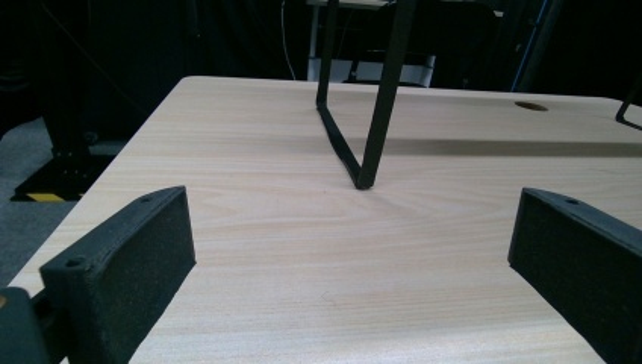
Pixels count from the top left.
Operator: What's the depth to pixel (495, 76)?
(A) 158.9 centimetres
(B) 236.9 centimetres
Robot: B
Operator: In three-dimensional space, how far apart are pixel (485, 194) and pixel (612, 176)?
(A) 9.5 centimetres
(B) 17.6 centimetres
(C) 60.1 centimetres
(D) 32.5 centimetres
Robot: B
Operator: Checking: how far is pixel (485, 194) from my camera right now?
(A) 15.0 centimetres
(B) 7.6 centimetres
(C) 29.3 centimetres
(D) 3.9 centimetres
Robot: C
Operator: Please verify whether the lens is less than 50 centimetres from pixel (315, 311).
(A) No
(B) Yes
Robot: B
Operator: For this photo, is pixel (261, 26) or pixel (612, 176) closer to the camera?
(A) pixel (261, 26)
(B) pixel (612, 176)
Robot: B
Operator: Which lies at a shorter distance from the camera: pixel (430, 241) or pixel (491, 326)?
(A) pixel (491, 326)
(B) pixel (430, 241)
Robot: A
